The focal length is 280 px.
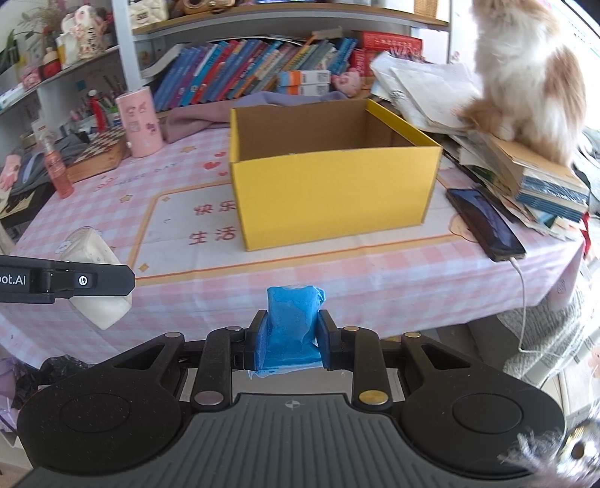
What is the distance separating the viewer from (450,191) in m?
0.40

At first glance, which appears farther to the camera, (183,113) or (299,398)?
(183,113)

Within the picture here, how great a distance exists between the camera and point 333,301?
0.32 metres

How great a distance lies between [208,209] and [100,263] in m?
0.27

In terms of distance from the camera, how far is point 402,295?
329 mm

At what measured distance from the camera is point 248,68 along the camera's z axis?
687 mm

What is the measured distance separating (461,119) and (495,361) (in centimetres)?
78.3

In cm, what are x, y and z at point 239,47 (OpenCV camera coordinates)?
(-14.6, -57.9, 64.0)

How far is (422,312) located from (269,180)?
0.934 ft

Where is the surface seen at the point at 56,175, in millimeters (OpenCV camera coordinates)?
(-518, -166, 441)

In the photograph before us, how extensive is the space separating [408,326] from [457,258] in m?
0.14

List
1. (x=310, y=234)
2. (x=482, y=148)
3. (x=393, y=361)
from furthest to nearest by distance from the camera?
(x=482, y=148) > (x=310, y=234) > (x=393, y=361)

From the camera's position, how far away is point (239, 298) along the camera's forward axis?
299 mm

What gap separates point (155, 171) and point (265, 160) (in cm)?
37.0

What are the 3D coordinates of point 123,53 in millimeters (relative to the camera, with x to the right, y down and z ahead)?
(-451, -532, 514)

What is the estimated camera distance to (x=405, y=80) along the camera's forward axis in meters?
0.55

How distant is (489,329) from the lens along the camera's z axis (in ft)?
2.52

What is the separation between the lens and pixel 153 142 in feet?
1.88

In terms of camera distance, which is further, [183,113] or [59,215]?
[183,113]

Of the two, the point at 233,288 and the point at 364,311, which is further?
the point at 364,311

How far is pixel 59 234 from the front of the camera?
0.39 m

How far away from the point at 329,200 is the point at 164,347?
0.25 m

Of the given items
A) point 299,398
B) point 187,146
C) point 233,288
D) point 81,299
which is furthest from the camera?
point 187,146
